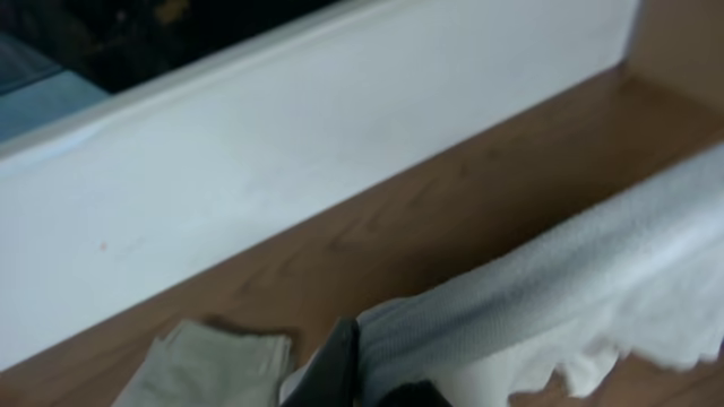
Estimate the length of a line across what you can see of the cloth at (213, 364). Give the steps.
Real span ≈ 22.0 cm
Edge pixels: (143, 364), (290, 364)
Apparent span = 290 - 143 = 147 px
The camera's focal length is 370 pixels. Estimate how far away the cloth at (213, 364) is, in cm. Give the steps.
Distance from the camera = focal length · real span / apparent span = 370 · 22.0 / 147 = 55.4 cm
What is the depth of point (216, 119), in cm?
61.1
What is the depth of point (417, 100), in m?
0.764
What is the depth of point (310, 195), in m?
0.797
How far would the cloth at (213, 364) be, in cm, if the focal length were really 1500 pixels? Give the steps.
Distance from the camera = focal length · real span / apparent span = 1500 · 22.0 / 147 = 224.5 cm
